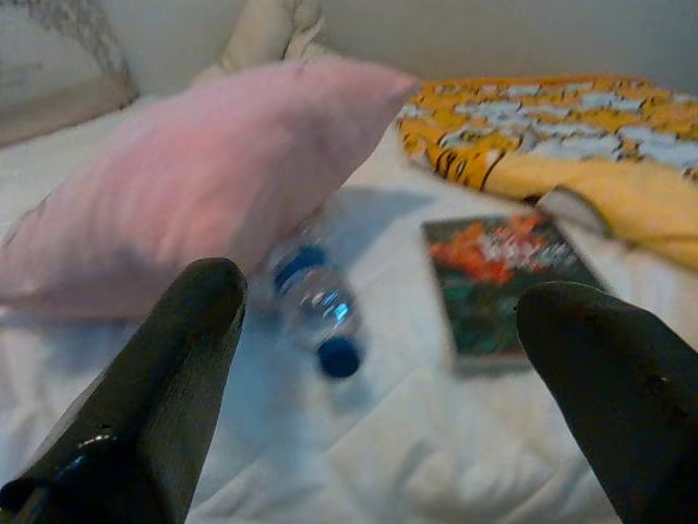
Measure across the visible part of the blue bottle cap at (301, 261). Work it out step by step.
Actual size ~ 4.3 cm
Edges: (275, 277), (322, 250)
Size in the image = sqrt((322 - 275)**2 + (277 - 250)**2) = 54 px
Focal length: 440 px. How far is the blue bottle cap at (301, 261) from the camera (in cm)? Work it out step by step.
Depth = focal length * actual size / size in the image = 440 * 4.3 / 54 = 35.0 cm
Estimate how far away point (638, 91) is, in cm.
108.8
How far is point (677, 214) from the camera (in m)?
0.403
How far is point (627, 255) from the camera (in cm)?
41.2
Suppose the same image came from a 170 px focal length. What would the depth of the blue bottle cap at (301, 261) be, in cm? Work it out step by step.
Depth = focal length * actual size / size in the image = 170 * 4.3 / 54 = 13.5 cm
